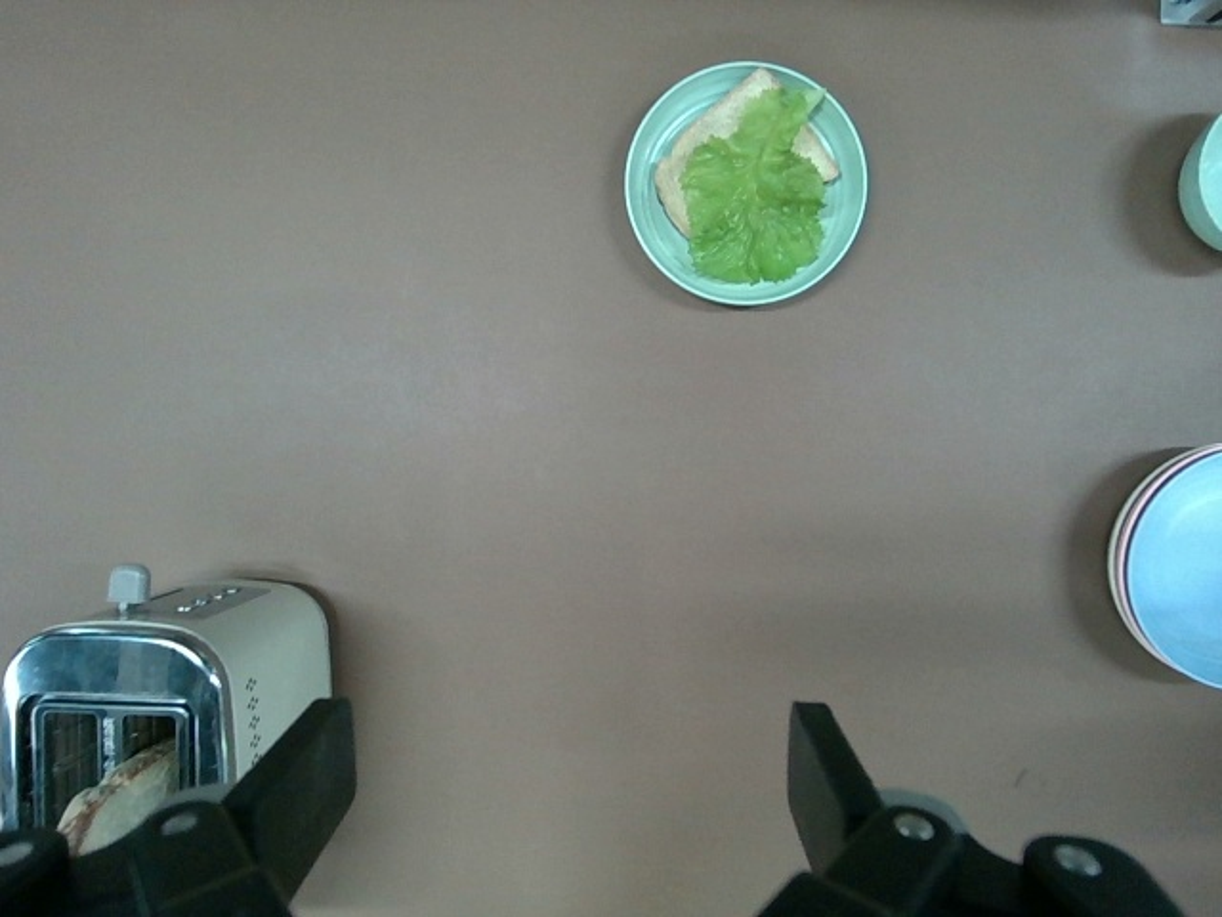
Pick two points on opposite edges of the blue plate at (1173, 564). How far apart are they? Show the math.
Physical size: about 15.2 cm
Edge pixels: (1173, 476), (1173, 665)
Size in the image = 665 - 476 = 189 px
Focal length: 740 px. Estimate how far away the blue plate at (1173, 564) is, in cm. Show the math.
Distance = focal length * physical size / size in the image = 740 * 15.2 / 189 = 59.5 cm
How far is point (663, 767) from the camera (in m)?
0.64
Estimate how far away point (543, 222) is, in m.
0.63
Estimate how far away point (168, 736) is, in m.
0.49
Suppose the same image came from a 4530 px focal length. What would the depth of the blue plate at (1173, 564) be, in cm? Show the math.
Distance = focal length * physical size / size in the image = 4530 * 15.2 / 189 = 364.3 cm
